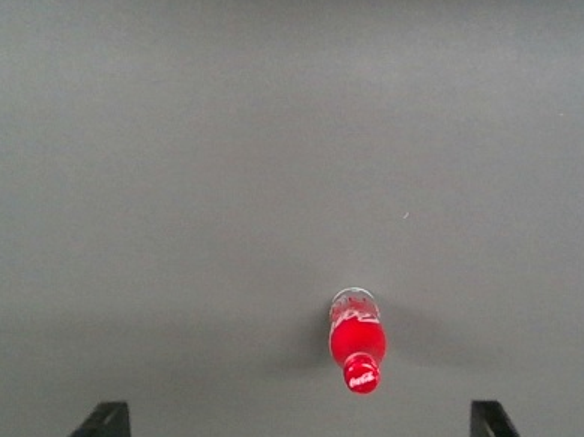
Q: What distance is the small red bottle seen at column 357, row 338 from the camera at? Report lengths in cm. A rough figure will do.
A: 55 cm
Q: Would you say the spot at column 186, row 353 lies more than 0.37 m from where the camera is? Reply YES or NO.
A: YES
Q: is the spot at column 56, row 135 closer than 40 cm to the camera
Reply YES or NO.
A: NO
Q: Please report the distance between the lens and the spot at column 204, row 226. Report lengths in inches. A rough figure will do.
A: 25 in
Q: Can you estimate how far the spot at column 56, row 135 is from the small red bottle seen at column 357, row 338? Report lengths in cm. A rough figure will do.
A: 37 cm
